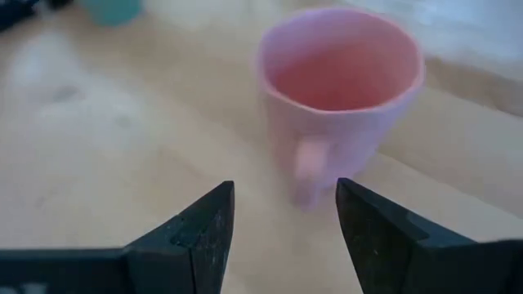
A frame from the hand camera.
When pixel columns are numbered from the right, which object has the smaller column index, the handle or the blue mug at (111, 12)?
the handle

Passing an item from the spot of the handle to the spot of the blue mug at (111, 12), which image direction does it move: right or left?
left

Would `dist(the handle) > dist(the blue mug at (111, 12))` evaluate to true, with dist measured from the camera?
no

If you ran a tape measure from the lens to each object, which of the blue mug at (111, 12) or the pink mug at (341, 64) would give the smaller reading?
the pink mug

